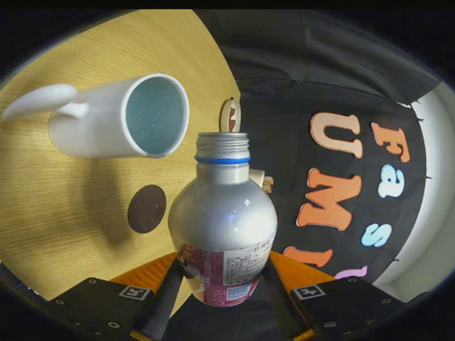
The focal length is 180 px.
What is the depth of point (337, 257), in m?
0.75
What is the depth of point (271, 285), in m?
0.10
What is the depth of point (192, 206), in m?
0.10
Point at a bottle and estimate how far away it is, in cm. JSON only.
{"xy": [221, 216], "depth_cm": 9.1}
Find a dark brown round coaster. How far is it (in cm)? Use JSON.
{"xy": [146, 208], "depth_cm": 29.9}
